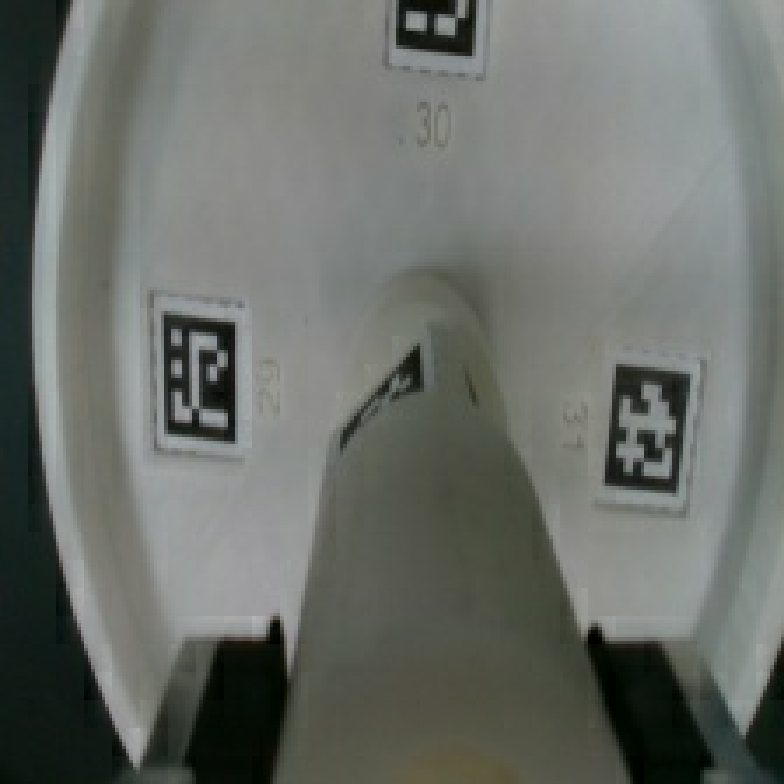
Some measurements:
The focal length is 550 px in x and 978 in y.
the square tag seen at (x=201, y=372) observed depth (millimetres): 159
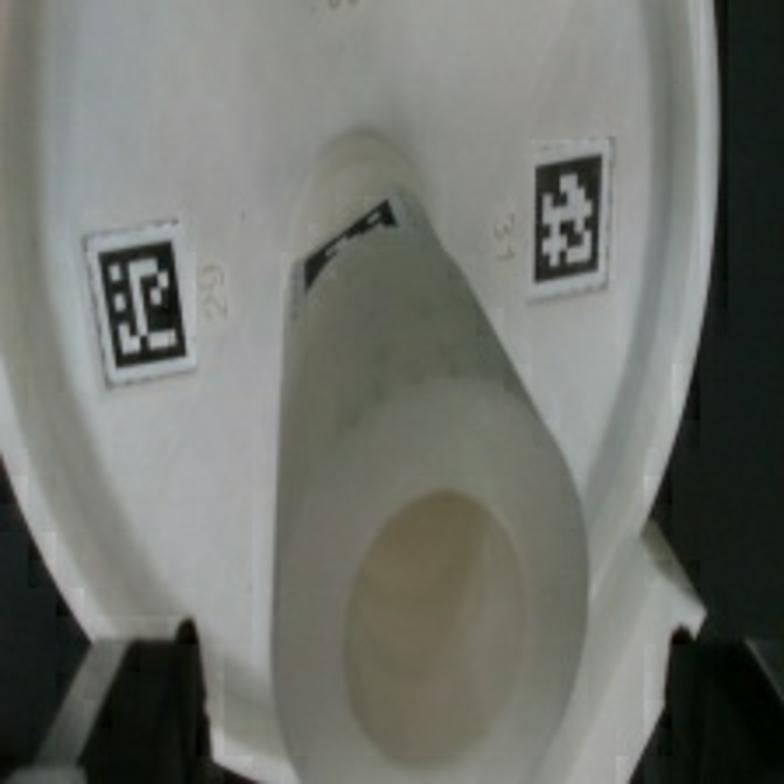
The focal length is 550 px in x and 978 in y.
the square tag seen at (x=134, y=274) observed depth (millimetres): 158
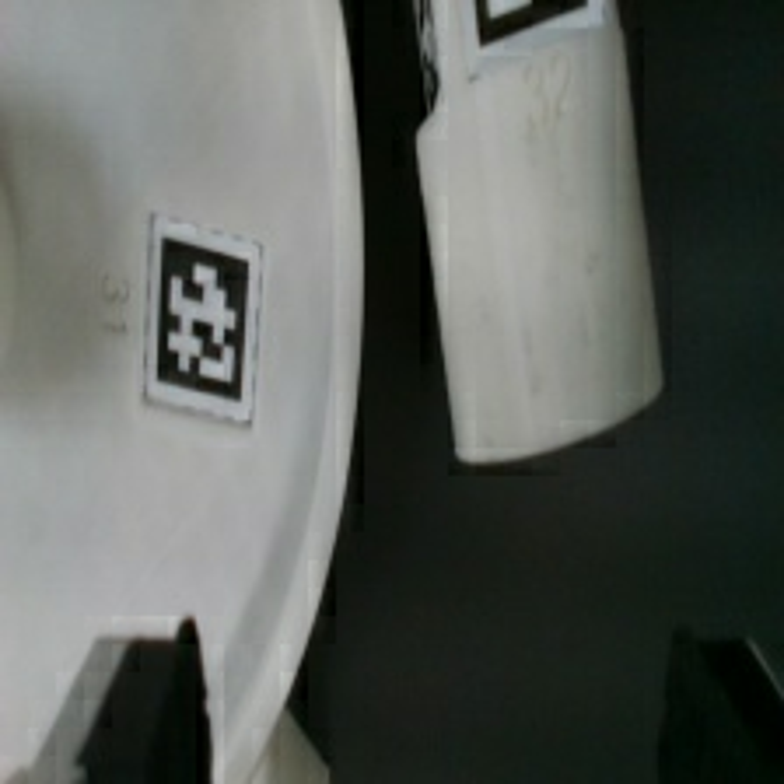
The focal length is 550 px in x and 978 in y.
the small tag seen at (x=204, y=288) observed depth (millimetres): 129
